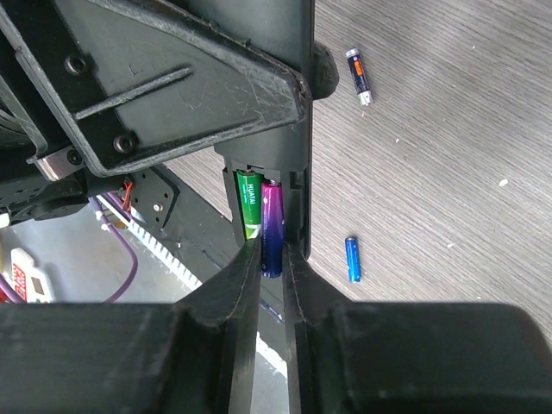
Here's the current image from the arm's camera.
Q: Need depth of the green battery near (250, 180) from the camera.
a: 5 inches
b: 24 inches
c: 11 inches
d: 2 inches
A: a
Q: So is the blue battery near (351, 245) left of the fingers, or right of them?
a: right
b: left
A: a
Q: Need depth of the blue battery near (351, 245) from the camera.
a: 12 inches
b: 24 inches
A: a
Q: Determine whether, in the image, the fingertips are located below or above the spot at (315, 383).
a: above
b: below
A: a
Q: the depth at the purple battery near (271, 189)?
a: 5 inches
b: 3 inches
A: a
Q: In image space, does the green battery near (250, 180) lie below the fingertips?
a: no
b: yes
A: a
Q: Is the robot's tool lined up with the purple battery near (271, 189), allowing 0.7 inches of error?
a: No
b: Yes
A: a
